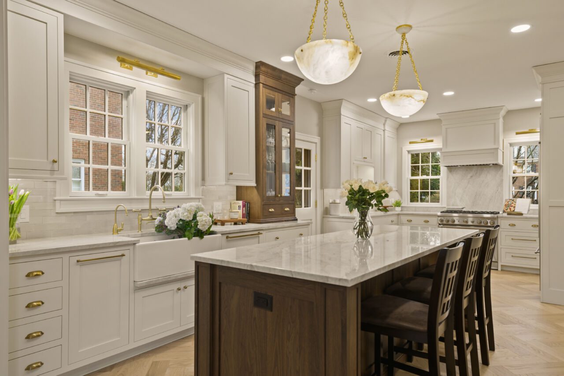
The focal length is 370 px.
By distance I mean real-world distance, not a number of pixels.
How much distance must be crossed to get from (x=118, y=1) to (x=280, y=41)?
1.46m

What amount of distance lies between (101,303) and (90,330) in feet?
0.59

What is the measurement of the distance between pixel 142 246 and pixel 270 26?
2.18 m

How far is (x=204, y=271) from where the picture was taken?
6.56 feet

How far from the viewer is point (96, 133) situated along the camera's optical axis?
333 centimetres

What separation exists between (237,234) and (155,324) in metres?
1.11

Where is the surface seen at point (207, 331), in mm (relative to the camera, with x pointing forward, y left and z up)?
(1952, 391, -751)

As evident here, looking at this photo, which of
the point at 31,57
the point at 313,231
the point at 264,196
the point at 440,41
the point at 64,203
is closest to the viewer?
the point at 31,57

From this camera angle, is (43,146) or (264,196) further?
(264,196)

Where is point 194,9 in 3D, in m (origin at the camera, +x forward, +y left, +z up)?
(3.04, 0.71, 1.45)

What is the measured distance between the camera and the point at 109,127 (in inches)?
135

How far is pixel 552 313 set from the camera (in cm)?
393

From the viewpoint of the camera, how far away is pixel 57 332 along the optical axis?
237cm

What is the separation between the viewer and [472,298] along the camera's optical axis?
250 centimetres

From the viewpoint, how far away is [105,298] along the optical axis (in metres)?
2.62

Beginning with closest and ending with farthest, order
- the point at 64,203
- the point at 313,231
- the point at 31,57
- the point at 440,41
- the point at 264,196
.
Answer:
the point at 31,57 < the point at 64,203 < the point at 440,41 < the point at 264,196 < the point at 313,231

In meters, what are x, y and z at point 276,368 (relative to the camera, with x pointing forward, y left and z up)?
(1.72, 0.03, -0.83)

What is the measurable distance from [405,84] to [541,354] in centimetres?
345

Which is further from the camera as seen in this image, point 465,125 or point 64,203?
point 465,125

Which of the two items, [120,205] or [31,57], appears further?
[120,205]

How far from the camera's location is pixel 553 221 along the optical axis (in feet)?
13.9

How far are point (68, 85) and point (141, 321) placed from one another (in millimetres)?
1988

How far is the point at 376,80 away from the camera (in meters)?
4.81
